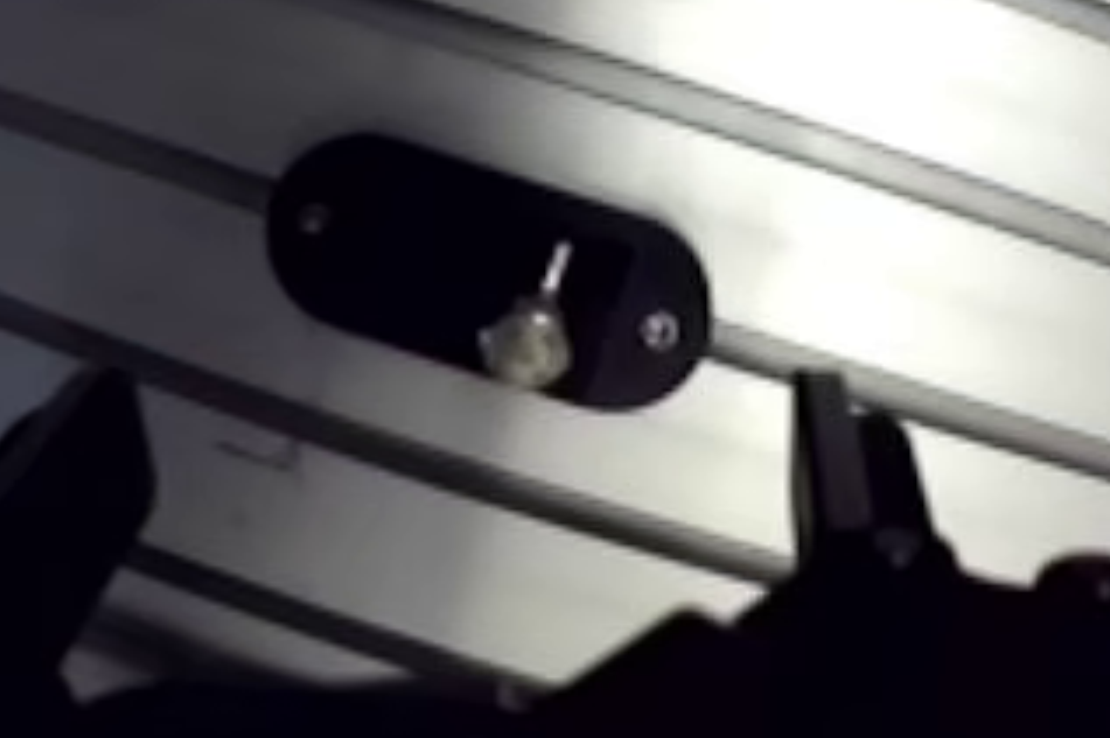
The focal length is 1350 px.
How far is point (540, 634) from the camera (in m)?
0.319
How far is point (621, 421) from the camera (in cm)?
31.3
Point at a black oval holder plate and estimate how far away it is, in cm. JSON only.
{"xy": [414, 239], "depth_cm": 29.7}
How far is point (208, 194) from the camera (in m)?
0.306
